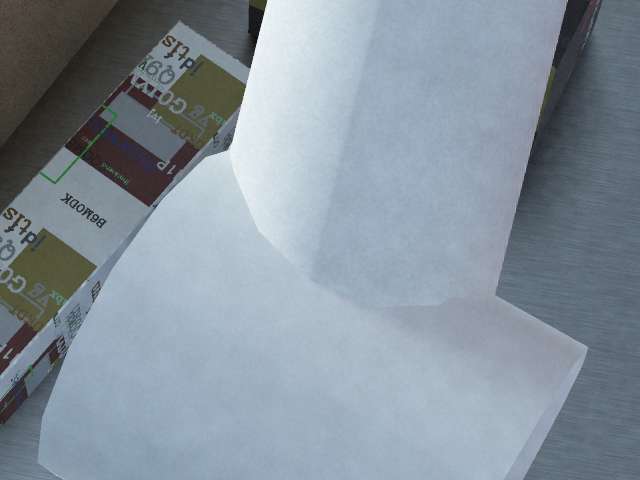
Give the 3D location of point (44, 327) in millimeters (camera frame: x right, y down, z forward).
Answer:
(-101, 32, 745)

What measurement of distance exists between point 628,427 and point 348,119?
16.29 inches

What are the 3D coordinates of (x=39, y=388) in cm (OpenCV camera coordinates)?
(-10.7, 5.7, 77.7)

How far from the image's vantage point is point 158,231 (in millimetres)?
397

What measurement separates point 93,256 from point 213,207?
36.1 centimetres

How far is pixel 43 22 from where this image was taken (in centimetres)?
79.0

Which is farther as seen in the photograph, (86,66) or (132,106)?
(86,66)

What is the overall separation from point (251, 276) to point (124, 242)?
1.229ft

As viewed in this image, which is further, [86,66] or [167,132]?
[86,66]

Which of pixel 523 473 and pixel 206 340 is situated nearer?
pixel 206 340

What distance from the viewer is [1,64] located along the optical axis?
775mm

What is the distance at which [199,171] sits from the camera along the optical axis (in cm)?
40.9

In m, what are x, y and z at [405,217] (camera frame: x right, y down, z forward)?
(0.017, -0.004, 0.395)

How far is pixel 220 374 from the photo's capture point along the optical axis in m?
0.39

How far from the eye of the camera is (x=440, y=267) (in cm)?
39.8

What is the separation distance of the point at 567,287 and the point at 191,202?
42.3 cm

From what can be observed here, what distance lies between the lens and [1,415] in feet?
2.50

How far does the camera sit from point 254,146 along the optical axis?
40.8 cm

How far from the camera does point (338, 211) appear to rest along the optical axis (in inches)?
15.52

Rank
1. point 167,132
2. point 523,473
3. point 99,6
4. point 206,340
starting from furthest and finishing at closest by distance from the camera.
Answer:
point 99,6, point 167,132, point 523,473, point 206,340

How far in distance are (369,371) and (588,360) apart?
417 millimetres

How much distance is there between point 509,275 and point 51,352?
0.18 m

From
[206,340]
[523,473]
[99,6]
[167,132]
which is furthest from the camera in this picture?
[99,6]
